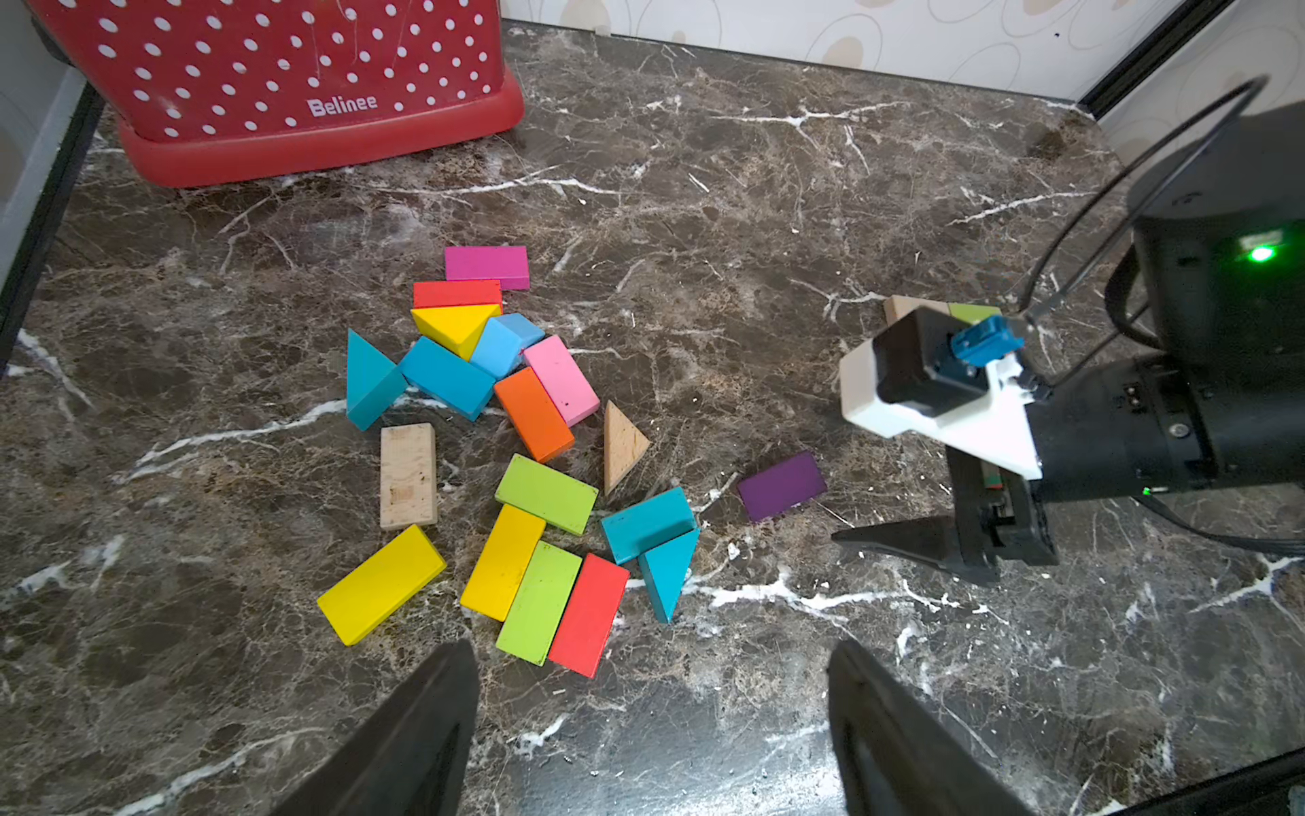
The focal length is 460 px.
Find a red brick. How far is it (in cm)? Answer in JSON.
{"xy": [588, 613], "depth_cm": 27.6}
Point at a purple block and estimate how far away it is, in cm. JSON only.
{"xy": [782, 485], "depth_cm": 34.1}
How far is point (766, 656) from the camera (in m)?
0.302
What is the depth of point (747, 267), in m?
0.419
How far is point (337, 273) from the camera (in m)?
0.337
